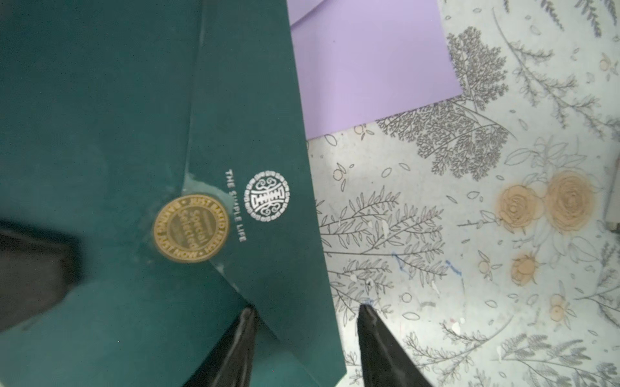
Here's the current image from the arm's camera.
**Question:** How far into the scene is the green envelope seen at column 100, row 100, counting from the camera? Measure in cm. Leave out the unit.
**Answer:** 7.2

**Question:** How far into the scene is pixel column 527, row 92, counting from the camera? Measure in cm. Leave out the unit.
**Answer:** 14.3

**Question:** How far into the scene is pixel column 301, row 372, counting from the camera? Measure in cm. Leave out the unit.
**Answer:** 11.9

